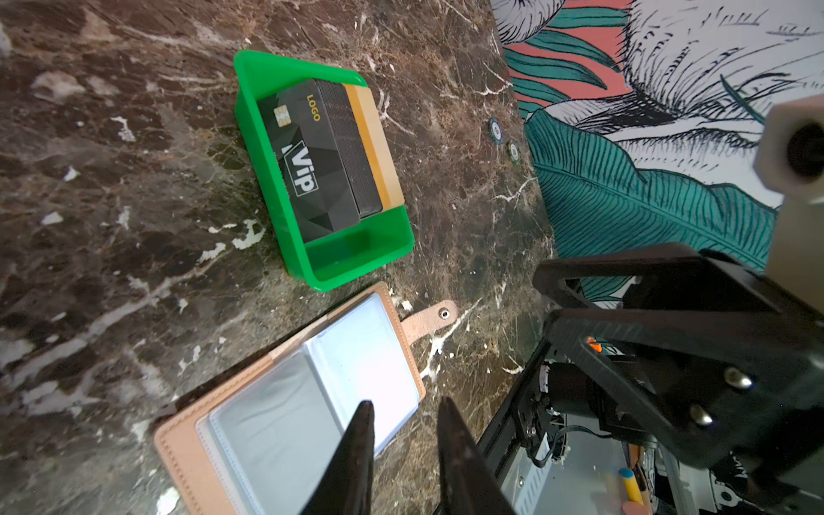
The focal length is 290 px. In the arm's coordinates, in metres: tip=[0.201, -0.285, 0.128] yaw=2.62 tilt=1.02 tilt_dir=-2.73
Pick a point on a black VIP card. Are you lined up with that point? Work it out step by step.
Black VIP card: pixel (312, 170)
Going straight down, the gripper lands at: (272, 385)
Gap right in the image ~ 0.001 m
Gap up in the image ~ 0.119 m
Image right, in the arm's axes = (cos(yaw), sin(yaw)) = (cos(2.62), sin(2.62)) = (-0.867, 0.498)
Image up, in the arm's axes = (-sin(yaw), cos(yaw)) = (-0.498, -0.867)
Move = gap right * image right + gap up * image up = 0.001 * (-0.867, 0.498) + 0.119 * (-0.498, -0.867) = (-0.060, -0.103) m
Goal = tip + move = (0.201, -0.285) + (-0.060, -0.103) = (0.141, -0.388) m
Length of the move = sqrt((-0.060)**2 + (-0.103)**2) = 0.119 m
Lined up (within 0.02 m)? 0.119 >= 0.02, so no
